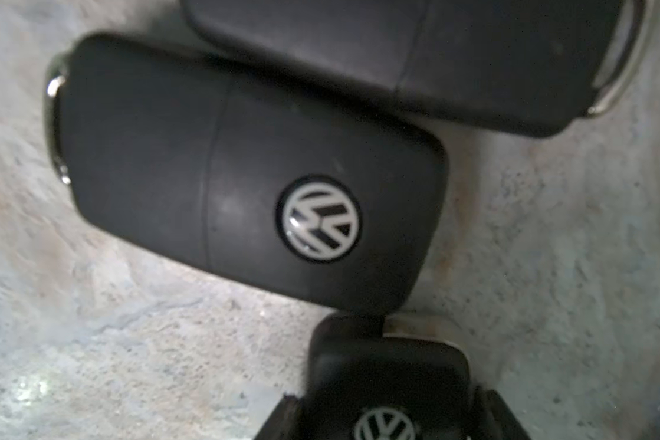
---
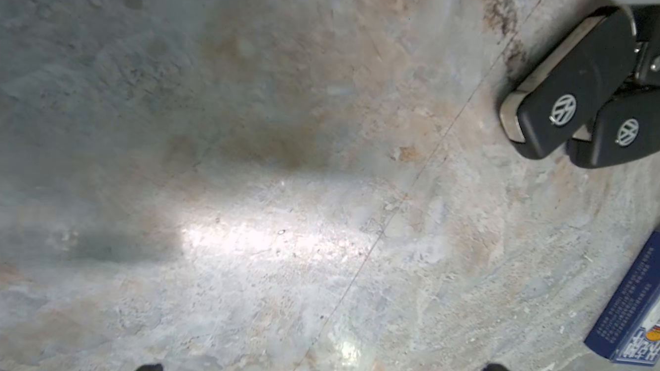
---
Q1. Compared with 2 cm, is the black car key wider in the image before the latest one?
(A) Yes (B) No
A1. A

